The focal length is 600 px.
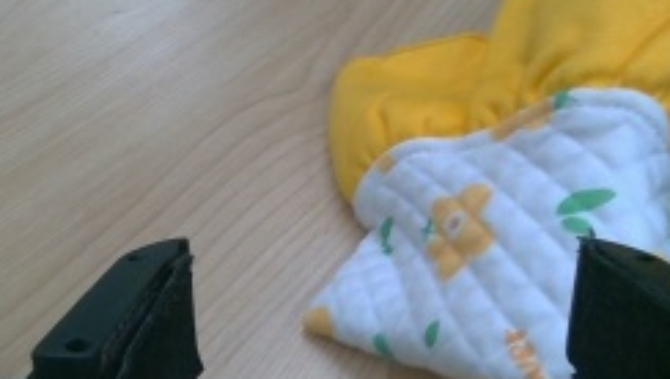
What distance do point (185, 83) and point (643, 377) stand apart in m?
0.248

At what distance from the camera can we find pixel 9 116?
0.273 metres

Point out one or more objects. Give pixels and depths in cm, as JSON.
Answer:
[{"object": "cloth", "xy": [567, 177], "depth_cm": 18.0}]

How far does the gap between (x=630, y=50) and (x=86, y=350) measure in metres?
0.190

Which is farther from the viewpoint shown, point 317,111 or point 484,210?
point 317,111

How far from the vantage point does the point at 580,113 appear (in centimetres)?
18.7

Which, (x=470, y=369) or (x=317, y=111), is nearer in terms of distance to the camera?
(x=470, y=369)

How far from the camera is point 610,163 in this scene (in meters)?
0.178

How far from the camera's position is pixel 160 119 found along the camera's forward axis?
0.275 m

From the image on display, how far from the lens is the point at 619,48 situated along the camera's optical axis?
0.198 m

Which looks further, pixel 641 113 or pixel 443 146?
pixel 443 146

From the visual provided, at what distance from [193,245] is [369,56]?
0.133 meters

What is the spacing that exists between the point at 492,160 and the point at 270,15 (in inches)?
6.70

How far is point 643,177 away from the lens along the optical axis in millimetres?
178

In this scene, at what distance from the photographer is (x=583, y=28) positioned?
0.206 m

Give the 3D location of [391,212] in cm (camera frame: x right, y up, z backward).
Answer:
(2.0, -0.9, -21.3)

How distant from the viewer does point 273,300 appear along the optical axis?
0.731ft

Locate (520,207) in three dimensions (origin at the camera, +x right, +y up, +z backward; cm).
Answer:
(5.6, -0.6, -18.2)
